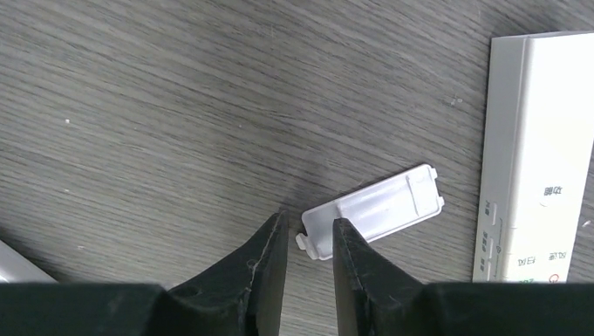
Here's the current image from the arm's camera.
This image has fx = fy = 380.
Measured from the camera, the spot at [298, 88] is one hundred thirty-five millimetres away.
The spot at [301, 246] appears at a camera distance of one hundred fifty-five millimetres.
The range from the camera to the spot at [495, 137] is one hundred thirty-eight millimetres.
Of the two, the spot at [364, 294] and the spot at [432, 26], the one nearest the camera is the spot at [364, 294].
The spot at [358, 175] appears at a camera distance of one hundred forty-eight millimetres.
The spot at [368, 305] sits sixty-one millimetres from the camera.
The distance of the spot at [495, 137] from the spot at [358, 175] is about fifty-three millimetres.
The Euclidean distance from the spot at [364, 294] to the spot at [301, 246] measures eighty-six millimetres.
